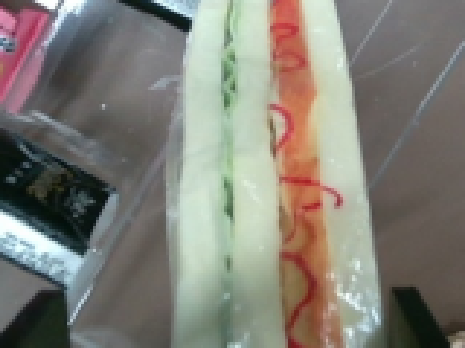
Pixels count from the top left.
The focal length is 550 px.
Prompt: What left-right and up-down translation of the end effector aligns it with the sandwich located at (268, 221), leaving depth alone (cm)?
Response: right 1.0 cm, then up 2.5 cm

